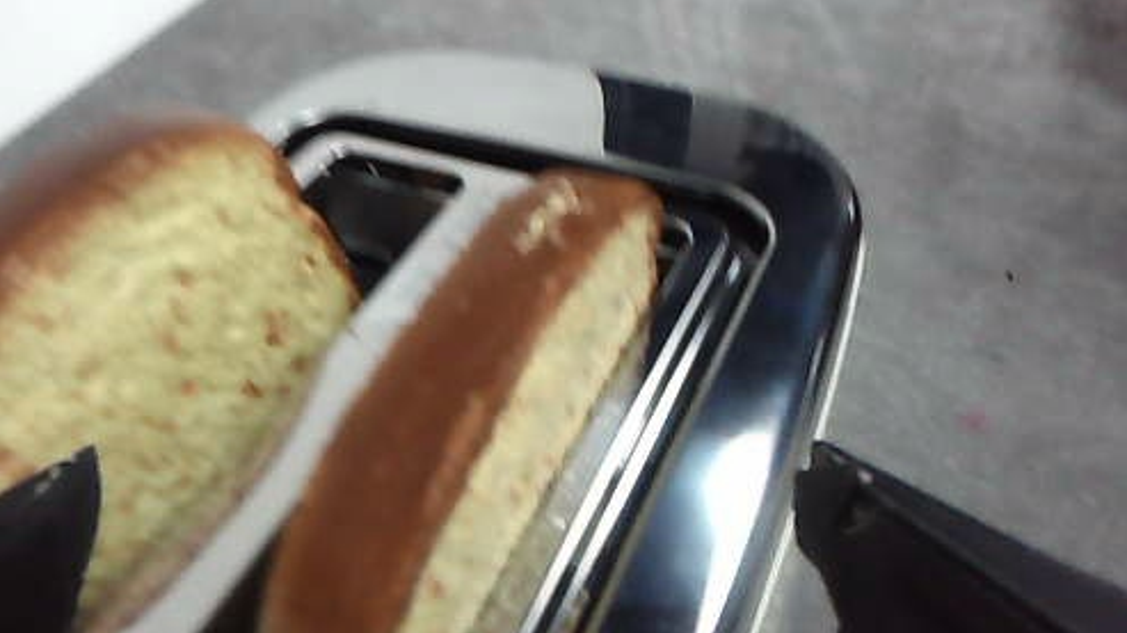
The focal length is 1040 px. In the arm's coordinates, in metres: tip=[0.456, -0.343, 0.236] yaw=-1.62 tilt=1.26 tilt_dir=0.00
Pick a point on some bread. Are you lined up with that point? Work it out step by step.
Bread: at (460, 453)
Where the gripper would land if lowered vertically: (453, 485)
Error right in the image ≈ 0.002 m
Error up in the image ≈ 0.003 m
Image right, in the arm's axes = (cos(yaw), sin(yaw)) = (cos(-1.62), sin(-1.62)) = (-0.049, -0.999)
Image up, in the arm's axes = (-sin(yaw), cos(yaw)) = (0.999, -0.049)
Move = error right * image right + error up * image up = 0.002 * (-0.049, -0.999) + 0.003 * (0.999, -0.049) = (0.003, -0.002) m
New position = tip + move = (0.456, -0.343) + (0.003, -0.002) = (0.459, -0.345) m
Distance to move = sqrt(0.003^2 + (-0.002)^2) = 0.004 m
Lined up (within 0.02 m)? 0.004 < 0.02, so yes
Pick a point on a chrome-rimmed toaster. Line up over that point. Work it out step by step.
Chrome-rimmed toaster: at (723, 453)
Where the gripper would land if lowered vertically: (453, 485)
Error right in the image ≈ 0.042 m
Error up in the image ≈ 0.031 m
Image right, in the arm's axes = (cos(yaw), sin(yaw)) = (cos(-1.62), sin(-1.62)) = (-0.049, -0.999)
Image up, in the arm's axes = (-sin(yaw), cos(yaw)) = (0.999, -0.049)
Move = error right * image right + error up * image up = 0.042 * (-0.049, -0.999) + 0.031 * (0.999, -0.049) = (0.029, -0.043) m
New position = tip + move = (0.456, -0.343) + (0.029, -0.043) = (0.485, -0.386) m
Distance to move = sqrt(0.029^2 + (-0.043)^2) = 0.052 m
Lined up before the move (within 0.02 m)? 0.052 >= 0.02, so no
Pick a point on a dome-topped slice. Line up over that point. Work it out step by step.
Dome-topped slice: at (97, 350)
Where the gripper would land if lowered vertically: (453, 485)
Error right in the image ≈ -0.064 m
Error up in the image ≈ 0.046 m
Image right, in the arm's axes = (cos(yaw), sin(yaw)) = (cos(-1.62), sin(-1.62)) = (-0.049, -0.999)
Image up, in the arm's axes = (-sin(yaw), cos(yaw)) = (0.999, -0.049)
Move = error right * image right + error up * image up = -0.064 * (-0.049, -0.999) + 0.046 * (0.999, -0.049) = (0.049, 0.062) m
New position = tip + move = (0.456, -0.343) + (0.049, 0.062) = (0.505, -0.281) m
Distance to move = sqrt(0.049^2 + 0.062^2) = 0.079 m
Lined up before the move (within 0.02 m)? 0.079 >= 0.02, so no
